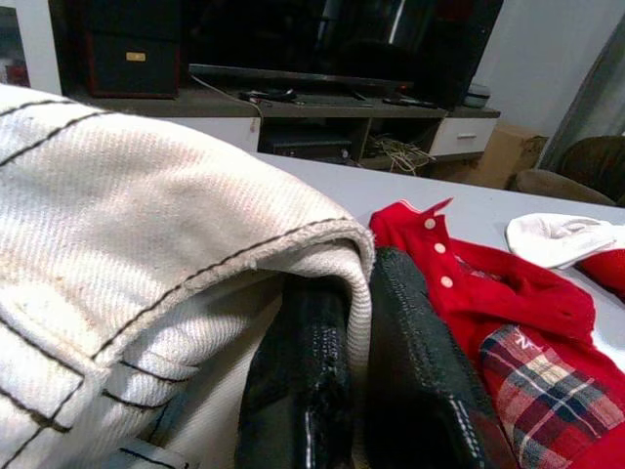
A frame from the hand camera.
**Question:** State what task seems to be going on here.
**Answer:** A gripper seems to be picking up or handling a piece of clothing at a table, perhaps to sort or fold it.

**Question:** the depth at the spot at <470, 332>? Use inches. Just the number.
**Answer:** 13.1

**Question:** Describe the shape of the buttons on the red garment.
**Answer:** The buttons on the red garment are small and round.

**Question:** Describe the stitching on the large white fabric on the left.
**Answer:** The white fabric has dark lines of stitching that stand out along its edges and seams.

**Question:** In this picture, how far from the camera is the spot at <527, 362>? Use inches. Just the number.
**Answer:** 11.5

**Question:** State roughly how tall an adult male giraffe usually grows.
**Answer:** An adult male giraffe usually grows to around 5 to 5.5 metres tall.

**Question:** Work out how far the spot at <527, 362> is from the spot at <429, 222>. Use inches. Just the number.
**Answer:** 7.2

